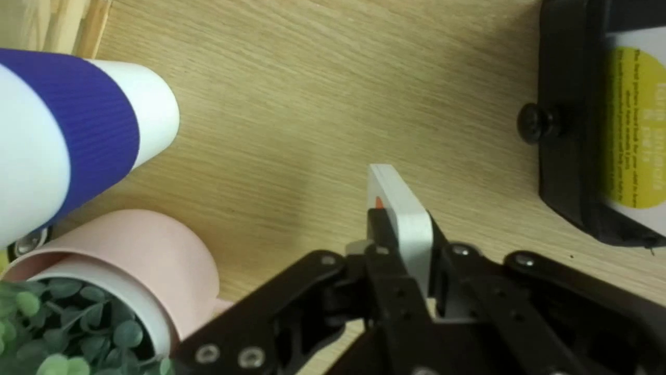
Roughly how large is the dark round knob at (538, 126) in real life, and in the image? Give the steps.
Real size ≈ 2.2 cm
Endpoints: (529, 104), (543, 139)
Size in pixels = √((543 - 529)² + (139 - 104)²) = 38 px
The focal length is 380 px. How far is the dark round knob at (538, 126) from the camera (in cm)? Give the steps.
Distance from the camera = focal length × real size / size in pixels = 380 × 2.2 / 38 = 22.0 cm
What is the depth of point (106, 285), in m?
0.216
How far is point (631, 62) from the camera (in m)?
0.169
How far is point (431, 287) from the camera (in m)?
0.142
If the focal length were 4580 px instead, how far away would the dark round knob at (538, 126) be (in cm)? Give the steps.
Distance from the camera = focal length × real size / size in pixels = 4580 × 2.2 / 38 = 265.2 cm
